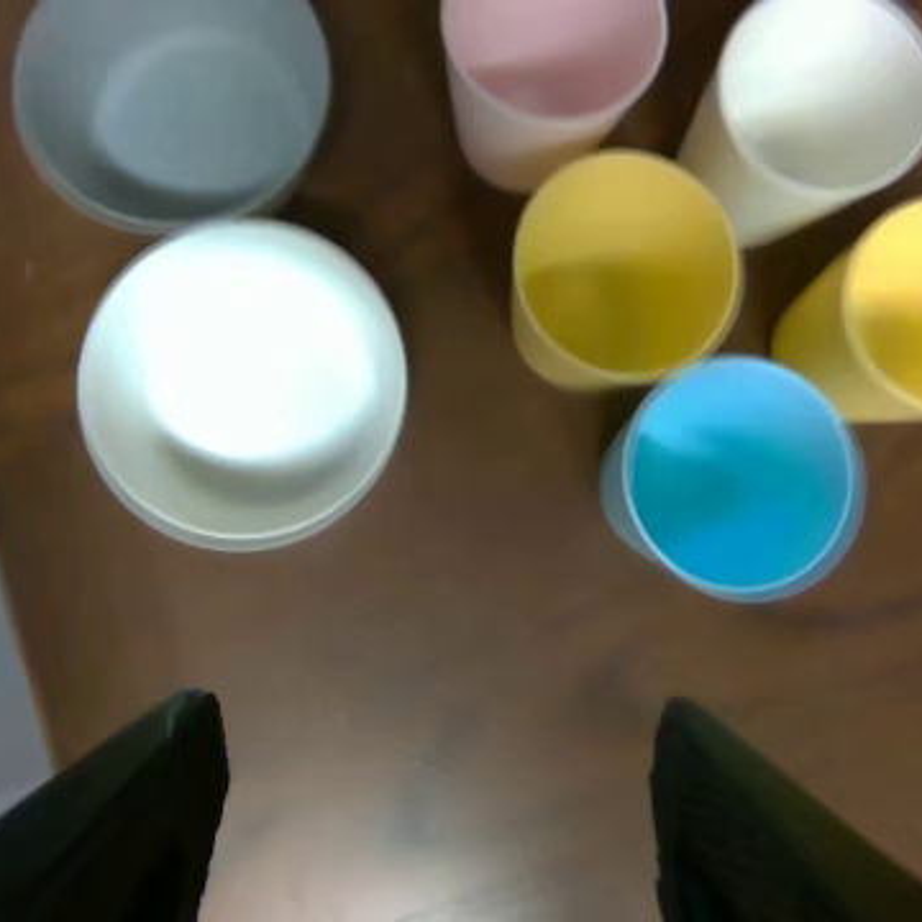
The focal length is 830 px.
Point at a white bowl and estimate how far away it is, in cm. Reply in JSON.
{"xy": [244, 359], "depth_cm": 34.6}
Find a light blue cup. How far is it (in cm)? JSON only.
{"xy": [733, 485], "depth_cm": 33.9}
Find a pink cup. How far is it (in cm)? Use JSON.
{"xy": [551, 60], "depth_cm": 34.8}
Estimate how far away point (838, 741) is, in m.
0.339
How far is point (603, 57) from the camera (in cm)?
32.2
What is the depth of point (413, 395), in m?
0.350
